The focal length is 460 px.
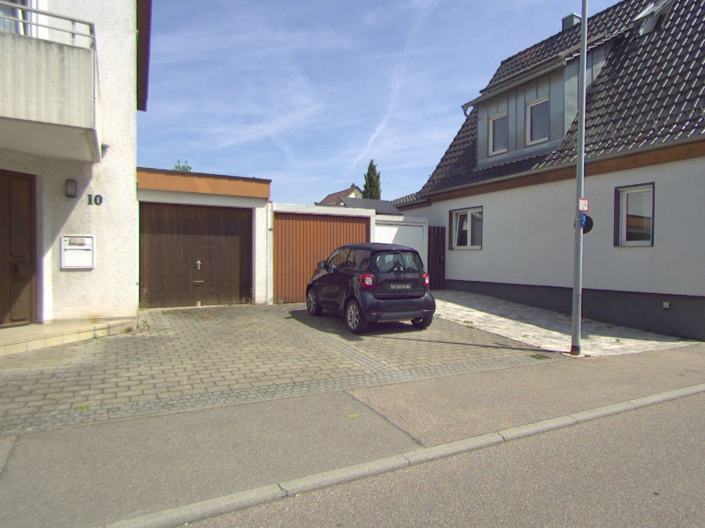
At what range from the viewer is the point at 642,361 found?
6.46 m

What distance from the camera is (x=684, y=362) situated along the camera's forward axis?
21.3 feet

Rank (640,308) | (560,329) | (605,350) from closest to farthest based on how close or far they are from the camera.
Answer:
(605,350) < (560,329) < (640,308)

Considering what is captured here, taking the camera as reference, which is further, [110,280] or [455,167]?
[455,167]

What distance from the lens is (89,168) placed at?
7.47 meters

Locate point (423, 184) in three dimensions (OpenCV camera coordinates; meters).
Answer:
(2.65, -2.82, 16.75)

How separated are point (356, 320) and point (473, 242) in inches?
388

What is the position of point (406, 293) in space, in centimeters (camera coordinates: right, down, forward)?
(101, 52, 836)

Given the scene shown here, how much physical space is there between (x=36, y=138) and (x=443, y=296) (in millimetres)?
9624

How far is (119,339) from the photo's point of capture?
22.1ft

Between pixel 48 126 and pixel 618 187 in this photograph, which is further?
pixel 618 187

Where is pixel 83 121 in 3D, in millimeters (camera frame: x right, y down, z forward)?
(-3049, -1562, 5430)

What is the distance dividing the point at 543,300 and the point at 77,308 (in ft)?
34.7

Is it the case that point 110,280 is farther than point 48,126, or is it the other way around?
point 110,280

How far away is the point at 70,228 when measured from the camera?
738 cm

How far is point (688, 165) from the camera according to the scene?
8.80 metres

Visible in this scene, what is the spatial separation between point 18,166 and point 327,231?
21.6ft

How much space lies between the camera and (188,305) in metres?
10.2

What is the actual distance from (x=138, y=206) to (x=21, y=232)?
3.27m

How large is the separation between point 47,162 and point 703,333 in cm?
1207

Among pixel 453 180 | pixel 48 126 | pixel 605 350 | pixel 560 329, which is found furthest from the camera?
pixel 453 180

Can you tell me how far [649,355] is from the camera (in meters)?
7.00

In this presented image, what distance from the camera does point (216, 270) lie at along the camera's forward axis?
11.0 m
